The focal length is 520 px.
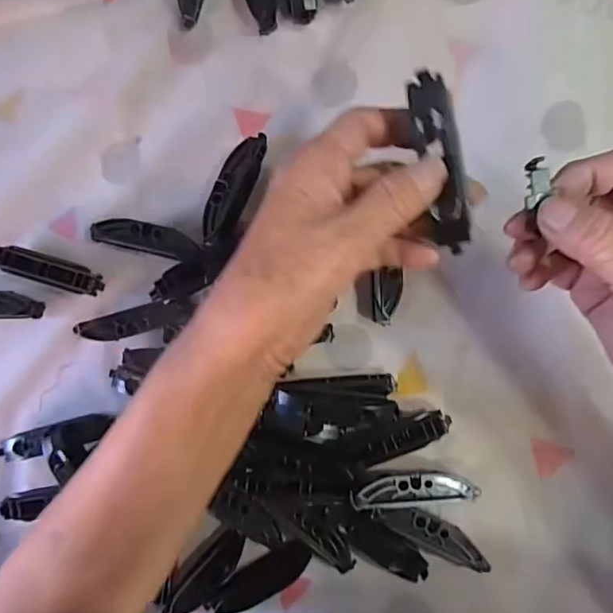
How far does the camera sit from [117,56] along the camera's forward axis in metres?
0.366

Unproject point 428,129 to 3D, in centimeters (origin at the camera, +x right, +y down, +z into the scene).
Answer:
(5.3, -7.7, 23.0)

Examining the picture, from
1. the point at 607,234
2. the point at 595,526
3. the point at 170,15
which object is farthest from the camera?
the point at 170,15

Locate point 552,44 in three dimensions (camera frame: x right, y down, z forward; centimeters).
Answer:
(15.3, -16.3, 33.0)

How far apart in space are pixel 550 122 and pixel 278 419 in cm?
25.1

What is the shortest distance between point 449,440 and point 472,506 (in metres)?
0.045

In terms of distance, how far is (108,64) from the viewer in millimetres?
367

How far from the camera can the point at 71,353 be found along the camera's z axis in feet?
1.208

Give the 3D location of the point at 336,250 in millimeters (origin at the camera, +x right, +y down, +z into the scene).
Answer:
(13, -23, 217)

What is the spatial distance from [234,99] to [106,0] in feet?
0.377

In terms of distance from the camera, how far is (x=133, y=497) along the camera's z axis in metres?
0.233

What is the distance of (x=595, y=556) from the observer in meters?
0.322

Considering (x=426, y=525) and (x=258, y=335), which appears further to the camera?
(x=426, y=525)

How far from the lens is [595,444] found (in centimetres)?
32.3

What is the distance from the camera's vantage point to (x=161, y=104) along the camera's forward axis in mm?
361

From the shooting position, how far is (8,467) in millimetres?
365

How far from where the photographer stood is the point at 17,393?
36.8 cm

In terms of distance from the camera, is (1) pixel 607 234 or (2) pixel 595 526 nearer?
(1) pixel 607 234

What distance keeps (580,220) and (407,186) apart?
2.92 inches

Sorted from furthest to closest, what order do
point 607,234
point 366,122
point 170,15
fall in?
point 170,15 > point 366,122 > point 607,234

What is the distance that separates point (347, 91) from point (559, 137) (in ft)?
0.446

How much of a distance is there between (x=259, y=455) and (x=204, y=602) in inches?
4.22

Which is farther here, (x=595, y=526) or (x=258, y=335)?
(x=595, y=526)
